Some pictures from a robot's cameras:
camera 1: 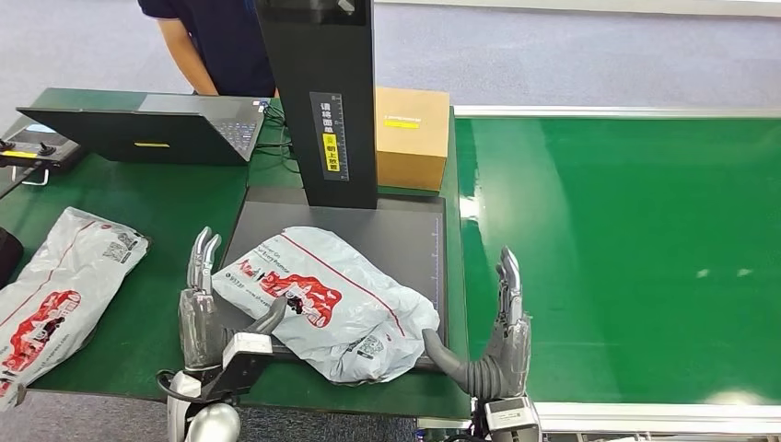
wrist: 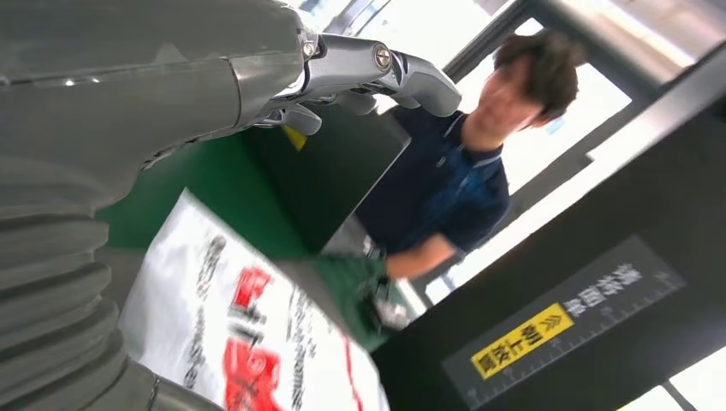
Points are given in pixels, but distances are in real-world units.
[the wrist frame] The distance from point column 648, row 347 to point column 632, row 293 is 0.038 m.
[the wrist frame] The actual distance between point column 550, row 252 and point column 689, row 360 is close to 0.109 m.
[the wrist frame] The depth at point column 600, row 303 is 0.277 m.
